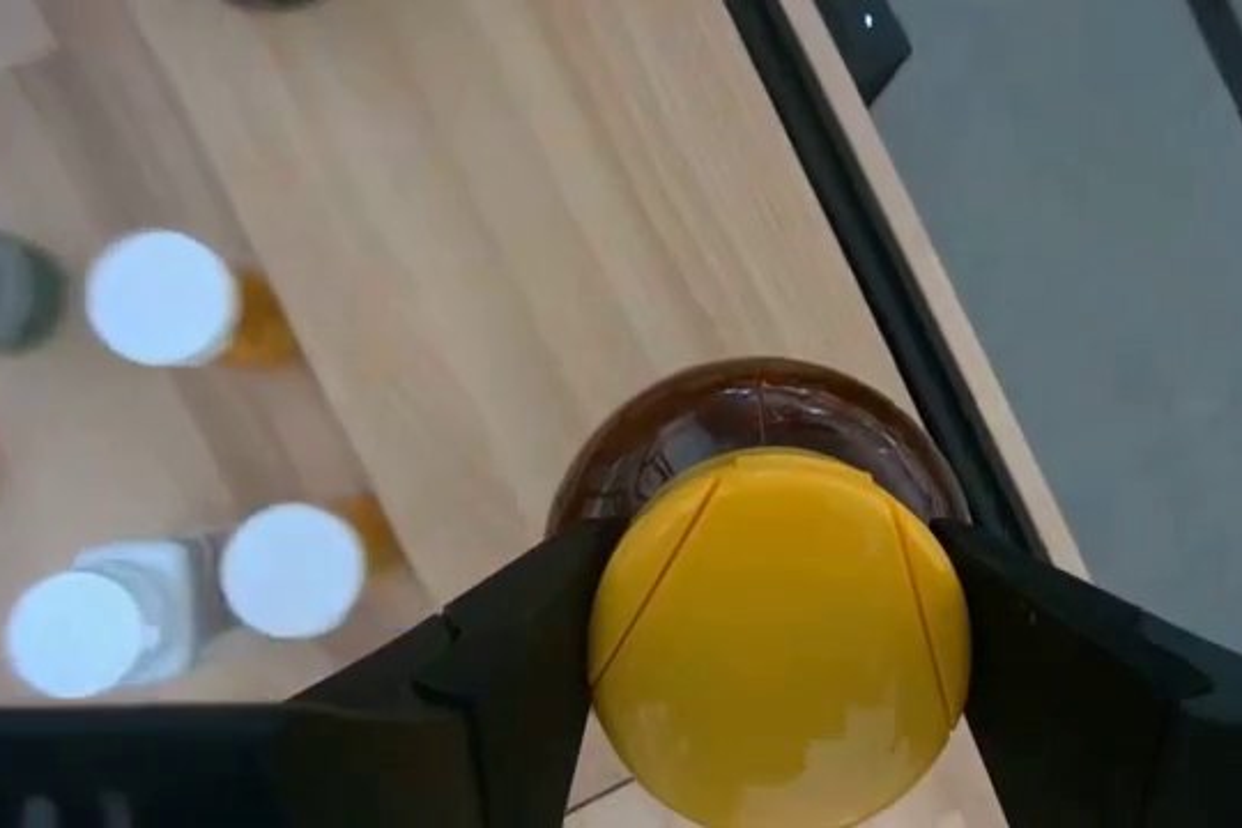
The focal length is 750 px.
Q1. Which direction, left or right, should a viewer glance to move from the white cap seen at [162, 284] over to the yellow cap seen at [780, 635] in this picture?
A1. right

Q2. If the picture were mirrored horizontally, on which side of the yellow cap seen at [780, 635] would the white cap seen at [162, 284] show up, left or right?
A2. right

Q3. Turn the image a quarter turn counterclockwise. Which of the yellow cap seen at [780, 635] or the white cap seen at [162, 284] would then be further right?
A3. the yellow cap

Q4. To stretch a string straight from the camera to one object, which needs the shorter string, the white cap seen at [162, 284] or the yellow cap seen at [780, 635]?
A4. the yellow cap

